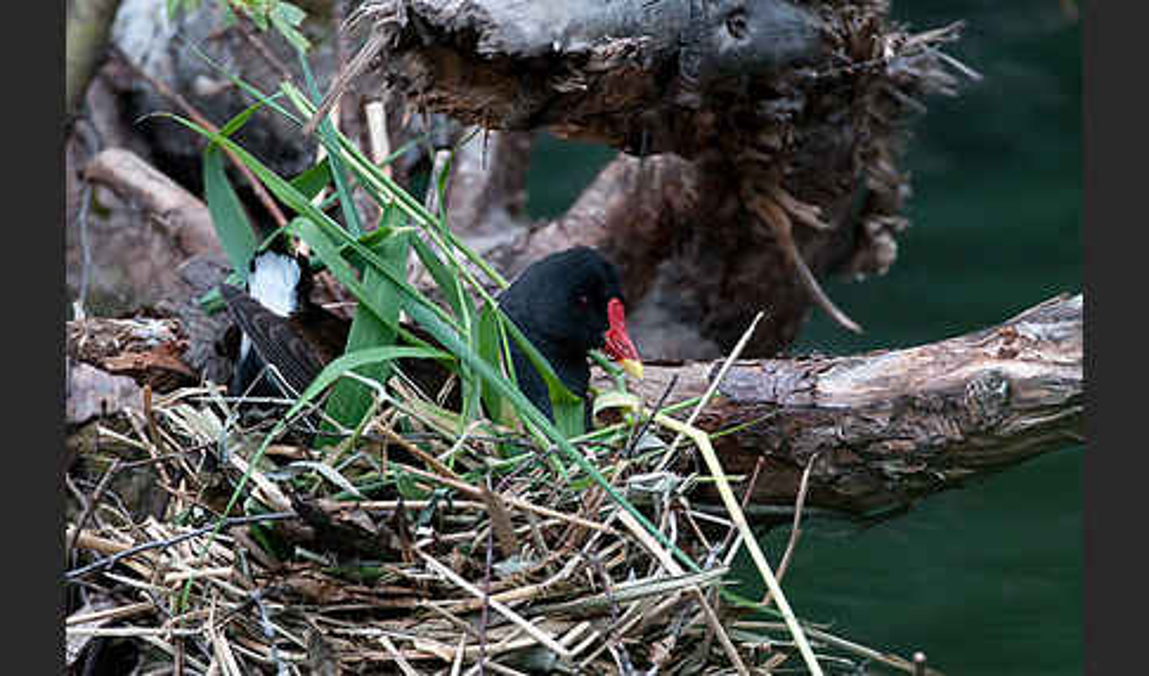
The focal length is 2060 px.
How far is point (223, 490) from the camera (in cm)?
130.9
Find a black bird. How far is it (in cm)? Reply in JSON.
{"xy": [537, 308], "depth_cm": 151.8}
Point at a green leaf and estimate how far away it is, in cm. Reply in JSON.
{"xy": [369, 334], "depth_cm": 135.2}
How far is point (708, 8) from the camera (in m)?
1.599
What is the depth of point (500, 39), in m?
1.456
